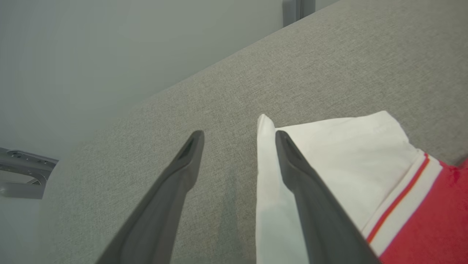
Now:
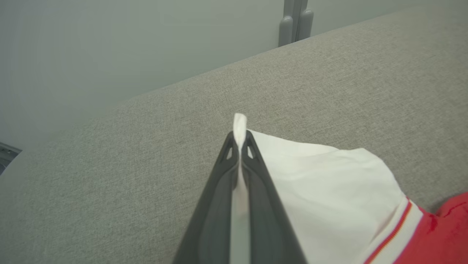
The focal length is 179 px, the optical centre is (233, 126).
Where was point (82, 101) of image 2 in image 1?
[102, 107]
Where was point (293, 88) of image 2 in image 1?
[305, 65]
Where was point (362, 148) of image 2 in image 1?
[380, 112]
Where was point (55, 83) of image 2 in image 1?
[76, 93]
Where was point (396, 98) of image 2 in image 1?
[410, 60]
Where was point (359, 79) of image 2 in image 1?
[371, 47]
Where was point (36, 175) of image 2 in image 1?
[80, 176]
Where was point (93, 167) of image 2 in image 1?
[131, 161]
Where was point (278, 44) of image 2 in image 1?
[283, 22]
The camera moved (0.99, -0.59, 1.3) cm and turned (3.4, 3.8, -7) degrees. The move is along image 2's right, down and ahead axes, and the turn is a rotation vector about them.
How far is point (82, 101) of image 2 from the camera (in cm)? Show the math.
Same point in image 1: (102, 107)
Lens distortion: too large to triangulate
Estimated depth ~ 51.8 cm
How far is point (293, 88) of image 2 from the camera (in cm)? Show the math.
Same point in image 1: (305, 65)
Lens distortion: small
Without the rotation = (305, 65) rotated by (-3.4, -3.8, 7) degrees = (296, 86)
Disparity in x = 296 - 293 = 3 px, too small to triangulate
Estimated depth ~ 20.7 cm
